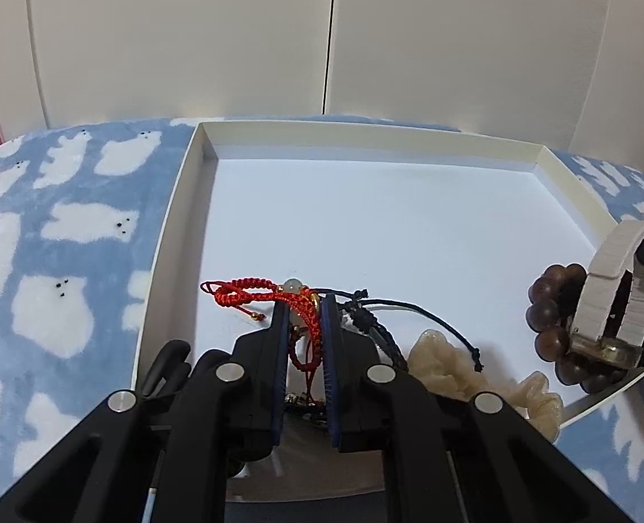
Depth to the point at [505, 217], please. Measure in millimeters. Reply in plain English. Approximately 251 mm.
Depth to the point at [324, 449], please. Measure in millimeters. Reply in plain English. Approximately 128 mm.
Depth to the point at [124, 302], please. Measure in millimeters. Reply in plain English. Approximately 160 mm.
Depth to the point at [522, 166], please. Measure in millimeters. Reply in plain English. Approximately 305 mm.
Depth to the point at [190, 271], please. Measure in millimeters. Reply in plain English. Approximately 179 mm.
